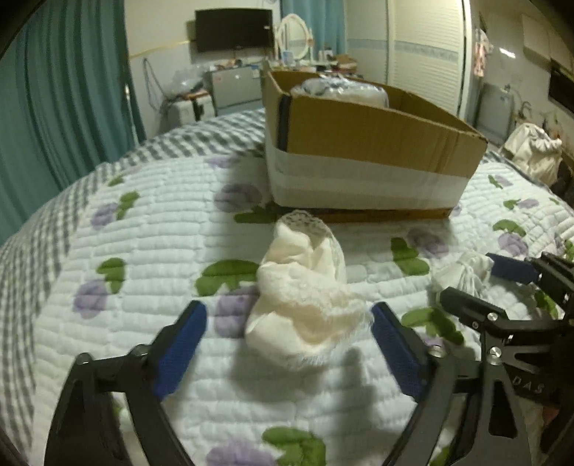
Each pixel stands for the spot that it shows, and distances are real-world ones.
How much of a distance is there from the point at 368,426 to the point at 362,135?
18.0cm

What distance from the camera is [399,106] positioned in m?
0.290

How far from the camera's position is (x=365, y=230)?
19.4 cm

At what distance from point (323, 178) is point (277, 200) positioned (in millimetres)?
42

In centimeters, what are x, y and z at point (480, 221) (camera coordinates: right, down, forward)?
(24.4, -1.8, 21.0)

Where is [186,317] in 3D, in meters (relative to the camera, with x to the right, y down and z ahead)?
(-0.048, 0.040, 0.095)

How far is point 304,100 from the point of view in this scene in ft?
0.402

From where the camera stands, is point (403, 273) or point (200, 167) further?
point (200, 167)

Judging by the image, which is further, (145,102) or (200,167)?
(145,102)

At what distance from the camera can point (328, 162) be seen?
154 mm

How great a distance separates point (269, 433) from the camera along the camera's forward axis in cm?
8.8

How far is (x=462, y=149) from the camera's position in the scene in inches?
5.97

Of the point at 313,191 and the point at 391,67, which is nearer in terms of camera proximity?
the point at 313,191

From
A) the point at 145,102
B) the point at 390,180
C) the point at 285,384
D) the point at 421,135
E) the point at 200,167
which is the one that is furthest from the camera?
the point at 145,102

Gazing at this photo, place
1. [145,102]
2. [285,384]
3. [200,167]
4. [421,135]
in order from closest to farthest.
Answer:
[285,384] < [421,135] < [200,167] < [145,102]

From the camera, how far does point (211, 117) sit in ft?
4.638

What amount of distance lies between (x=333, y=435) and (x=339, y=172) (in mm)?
171

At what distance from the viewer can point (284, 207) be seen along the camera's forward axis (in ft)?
0.641

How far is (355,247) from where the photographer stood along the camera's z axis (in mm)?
179

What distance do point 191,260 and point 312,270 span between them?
96 mm

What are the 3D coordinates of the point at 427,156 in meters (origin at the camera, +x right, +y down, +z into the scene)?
(0.115, -0.064, 0.153)

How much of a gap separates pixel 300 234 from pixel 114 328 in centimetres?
15.1

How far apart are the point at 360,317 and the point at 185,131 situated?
37.9cm
